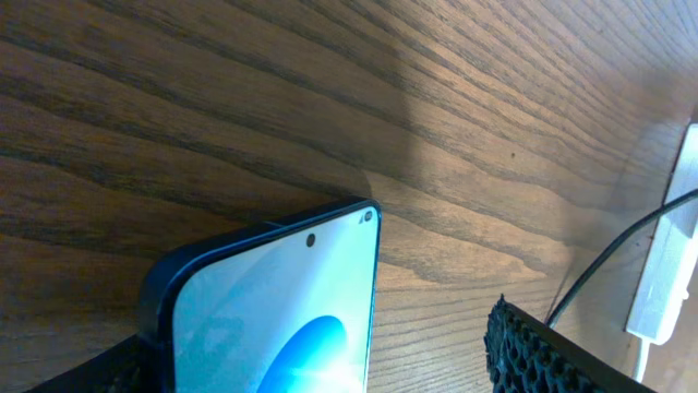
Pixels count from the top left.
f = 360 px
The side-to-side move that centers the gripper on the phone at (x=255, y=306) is 20 mm to the left.
